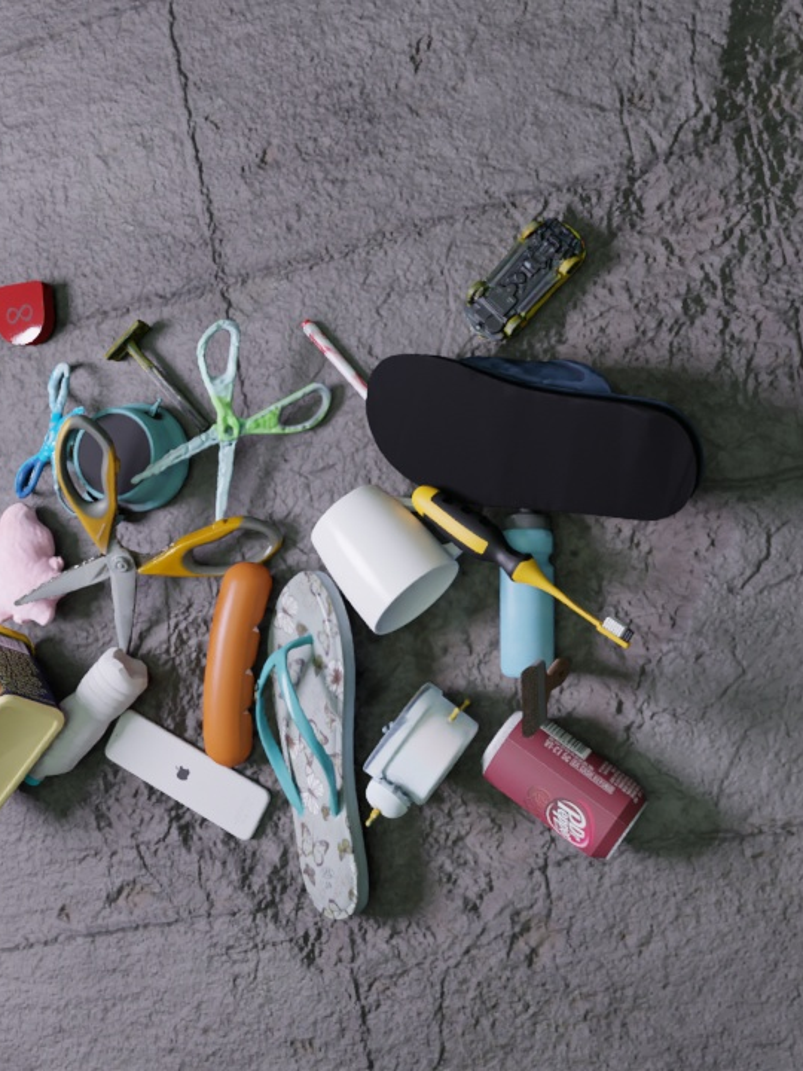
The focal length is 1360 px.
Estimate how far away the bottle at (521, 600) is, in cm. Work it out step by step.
Edges: (516, 513), (518, 677)
Real size parallel to the image plane ≈ 12.2 cm
Size in the image = sqrt((518 - 516)^2 + (677 - 513)^2) = 164 px
Distance = focal length * real size / size in the image = 1360 * 12.2 / 164 = 101.2 cm
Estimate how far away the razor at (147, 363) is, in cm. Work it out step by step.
Edges: (109, 346), (210, 424)
Real size parallel to the image plane ≈ 10.4 cm
Size in the image = sqrt((210 - 109)^2 + (424 - 346)^2) = 128 px
Distance = focal length * real size / size in the image = 1360 * 10.4 / 128 = 110.5 cm
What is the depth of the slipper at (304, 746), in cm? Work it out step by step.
Edges: (304, 571), (326, 917)
Real size parallel to the image plane ≈ 26.5 cm
Size in the image = sqrt((326 - 304)^2 + (917 - 571)^2) = 347 px
Distance = focal length * real size / size in the image = 1360 * 26.5 / 347 = 103.9 cm
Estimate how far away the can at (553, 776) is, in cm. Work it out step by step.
Edges: (493, 737), (627, 834)
Real size parallel to the image plane ≈ 12.0 cm
Size in the image = sqrt((627 - 493)^2 + (834 - 737)^2) = 165 px
Distance = focal length * real size / size in the image = 1360 * 12.0 / 165 = 98.9 cm
